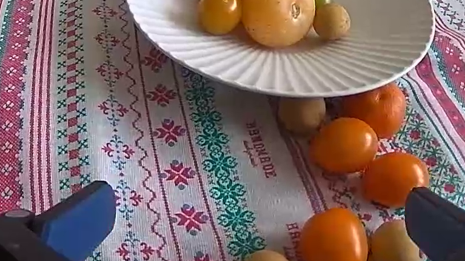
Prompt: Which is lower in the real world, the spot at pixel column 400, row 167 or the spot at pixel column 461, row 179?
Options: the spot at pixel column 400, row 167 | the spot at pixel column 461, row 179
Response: the spot at pixel column 461, row 179

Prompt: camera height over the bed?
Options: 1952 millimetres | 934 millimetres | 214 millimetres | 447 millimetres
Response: 214 millimetres

